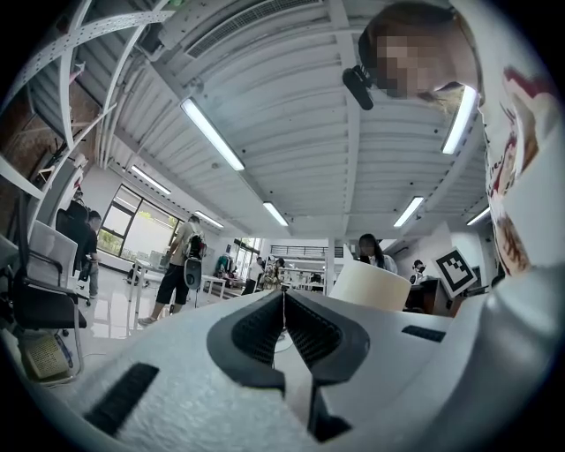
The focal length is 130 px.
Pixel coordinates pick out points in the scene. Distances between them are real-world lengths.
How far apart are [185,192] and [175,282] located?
2564 millimetres

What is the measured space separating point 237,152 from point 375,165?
2444 millimetres

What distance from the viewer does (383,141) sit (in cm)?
151.4

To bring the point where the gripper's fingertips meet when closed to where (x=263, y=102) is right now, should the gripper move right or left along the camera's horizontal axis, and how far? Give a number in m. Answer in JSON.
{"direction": "left", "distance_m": 0.261}

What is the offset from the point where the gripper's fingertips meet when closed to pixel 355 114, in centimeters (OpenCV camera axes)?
(83.7, -136.2, 107.1)

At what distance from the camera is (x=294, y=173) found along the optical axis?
8.158ft

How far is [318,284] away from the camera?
4.02 meters

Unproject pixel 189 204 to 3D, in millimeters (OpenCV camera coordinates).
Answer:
(-3407, -766, 4225)

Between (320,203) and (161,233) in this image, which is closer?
(320,203)

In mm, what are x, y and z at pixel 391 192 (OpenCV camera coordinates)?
(2390, -741, 2429)

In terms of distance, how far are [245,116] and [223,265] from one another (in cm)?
625.6

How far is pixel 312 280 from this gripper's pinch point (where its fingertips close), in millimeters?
5046

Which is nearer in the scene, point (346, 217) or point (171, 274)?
point (171, 274)

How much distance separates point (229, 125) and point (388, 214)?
4.13m

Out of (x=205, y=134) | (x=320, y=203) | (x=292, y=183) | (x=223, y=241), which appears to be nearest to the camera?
(x=205, y=134)

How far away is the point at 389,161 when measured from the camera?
70.63 inches

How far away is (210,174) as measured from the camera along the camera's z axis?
8.921ft

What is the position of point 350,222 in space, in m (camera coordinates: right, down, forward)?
(2.172, -0.082, 4.018)

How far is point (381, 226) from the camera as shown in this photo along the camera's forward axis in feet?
12.90

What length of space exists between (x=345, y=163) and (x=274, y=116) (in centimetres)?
137.8

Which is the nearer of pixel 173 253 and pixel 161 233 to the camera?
pixel 173 253

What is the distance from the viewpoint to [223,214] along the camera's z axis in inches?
177.36

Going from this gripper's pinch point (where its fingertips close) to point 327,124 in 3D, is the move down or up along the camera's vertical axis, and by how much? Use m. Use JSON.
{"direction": "up", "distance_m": 1.434}

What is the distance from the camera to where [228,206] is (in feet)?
13.32

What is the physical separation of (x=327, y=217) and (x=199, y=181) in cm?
369.4

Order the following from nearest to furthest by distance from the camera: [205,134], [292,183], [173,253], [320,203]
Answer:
1. [205,134]
2. [173,253]
3. [292,183]
4. [320,203]

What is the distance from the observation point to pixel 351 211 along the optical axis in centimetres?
337.5
